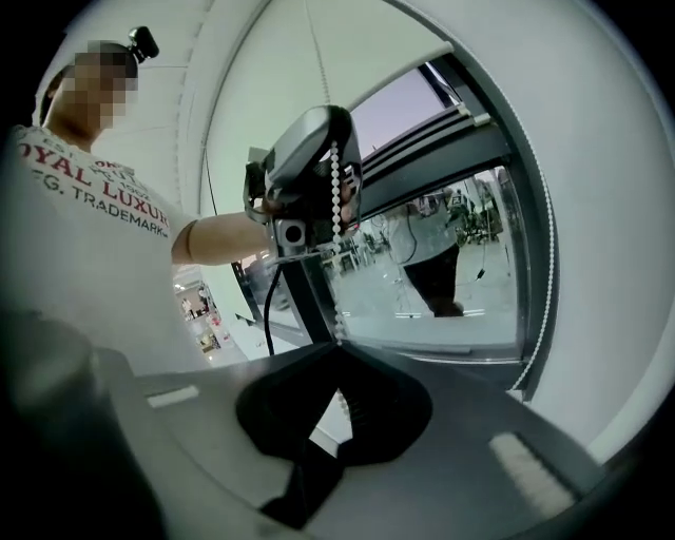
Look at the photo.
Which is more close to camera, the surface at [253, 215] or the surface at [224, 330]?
the surface at [253, 215]
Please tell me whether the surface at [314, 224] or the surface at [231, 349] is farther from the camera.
the surface at [231, 349]
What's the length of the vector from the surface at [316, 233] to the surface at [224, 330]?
337.4 cm
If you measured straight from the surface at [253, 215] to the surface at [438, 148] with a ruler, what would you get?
37.3 cm
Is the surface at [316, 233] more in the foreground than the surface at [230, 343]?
yes
